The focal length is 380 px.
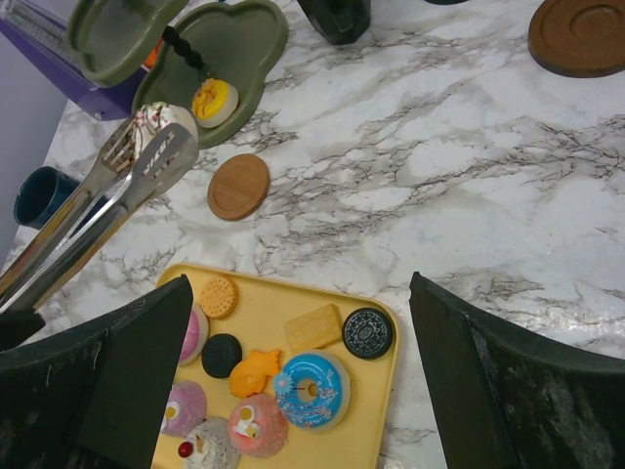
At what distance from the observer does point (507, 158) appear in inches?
14.03

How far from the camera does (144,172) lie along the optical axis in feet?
1.045

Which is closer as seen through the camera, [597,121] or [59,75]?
[597,121]

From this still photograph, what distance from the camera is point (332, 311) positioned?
368 mm

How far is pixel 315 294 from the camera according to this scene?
38.9 centimetres

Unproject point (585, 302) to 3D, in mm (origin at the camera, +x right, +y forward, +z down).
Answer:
(210, 295, 51)

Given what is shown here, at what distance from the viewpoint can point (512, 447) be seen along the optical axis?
7.4 centimetres

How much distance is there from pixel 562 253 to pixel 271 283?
27.1 centimetres

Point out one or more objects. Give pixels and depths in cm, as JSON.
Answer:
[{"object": "white chocolate-drizzled doughnut", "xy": [161, 122], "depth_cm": 31.7}]

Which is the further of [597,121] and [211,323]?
[211,323]

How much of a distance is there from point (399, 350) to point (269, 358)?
0.421 feet

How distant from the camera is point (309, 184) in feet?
1.451

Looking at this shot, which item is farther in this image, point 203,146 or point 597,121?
point 203,146

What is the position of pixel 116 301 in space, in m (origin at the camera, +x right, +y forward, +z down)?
(-0.267, 0.512, 0.087)

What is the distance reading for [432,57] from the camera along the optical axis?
0.428 meters

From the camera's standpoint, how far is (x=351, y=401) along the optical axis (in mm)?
342

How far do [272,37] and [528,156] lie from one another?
14.96 inches

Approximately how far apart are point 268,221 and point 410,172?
170 millimetres
